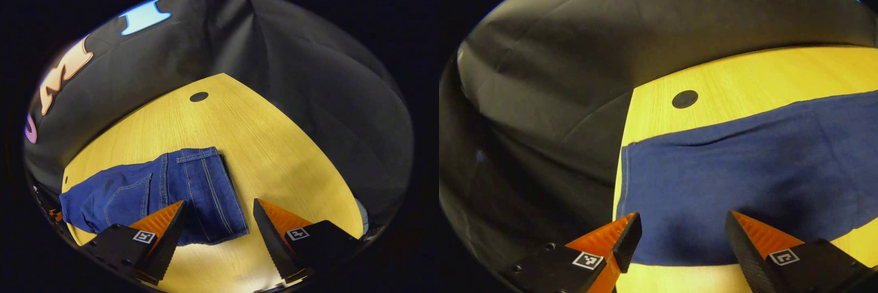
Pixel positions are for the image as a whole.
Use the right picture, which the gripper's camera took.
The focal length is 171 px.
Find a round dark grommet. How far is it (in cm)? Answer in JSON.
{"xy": [684, 99], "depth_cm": 30.7}
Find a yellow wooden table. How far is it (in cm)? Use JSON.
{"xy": [766, 80], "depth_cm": 27.1}
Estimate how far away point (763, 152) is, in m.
0.187
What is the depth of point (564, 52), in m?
0.237
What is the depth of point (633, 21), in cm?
22.5
